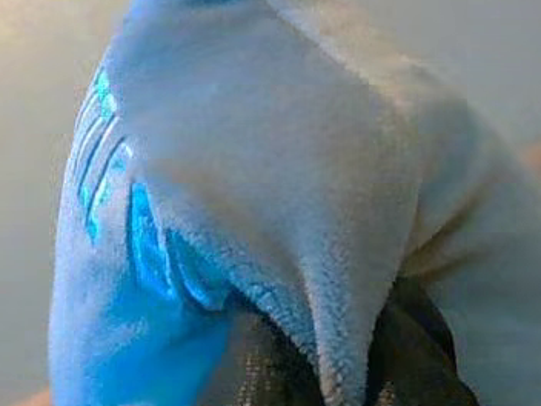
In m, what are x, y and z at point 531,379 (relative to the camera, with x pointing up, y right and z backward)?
(-0.031, 0.046, -0.107)

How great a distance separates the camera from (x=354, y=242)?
3.23 inches

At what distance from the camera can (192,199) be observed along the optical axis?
0.094 m

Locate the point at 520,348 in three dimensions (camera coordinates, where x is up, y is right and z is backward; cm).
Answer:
(-2.7, 4.6, -11.3)

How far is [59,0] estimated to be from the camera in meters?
1.050

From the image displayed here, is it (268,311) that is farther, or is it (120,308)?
(120,308)

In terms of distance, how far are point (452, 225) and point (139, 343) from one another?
0.061 m

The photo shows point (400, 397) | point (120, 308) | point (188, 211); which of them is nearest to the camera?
point (400, 397)

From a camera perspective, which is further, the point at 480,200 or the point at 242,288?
the point at 480,200

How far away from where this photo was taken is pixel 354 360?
6.9cm

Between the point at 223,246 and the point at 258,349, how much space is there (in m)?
0.020

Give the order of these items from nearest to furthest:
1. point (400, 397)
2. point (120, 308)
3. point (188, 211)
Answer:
point (400, 397) → point (188, 211) → point (120, 308)

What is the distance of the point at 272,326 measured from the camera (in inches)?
2.89

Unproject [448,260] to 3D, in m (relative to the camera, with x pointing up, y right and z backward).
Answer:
(-0.011, 0.033, -0.114)

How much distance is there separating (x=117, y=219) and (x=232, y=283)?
0.041m

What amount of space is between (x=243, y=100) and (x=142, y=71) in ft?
0.115

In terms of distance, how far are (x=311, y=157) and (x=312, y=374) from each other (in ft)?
0.127

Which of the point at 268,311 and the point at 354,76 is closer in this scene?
the point at 268,311

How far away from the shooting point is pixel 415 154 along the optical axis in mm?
105

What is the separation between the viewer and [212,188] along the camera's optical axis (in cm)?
9.5

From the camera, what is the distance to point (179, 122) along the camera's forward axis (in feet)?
0.387

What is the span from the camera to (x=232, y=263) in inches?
3.26
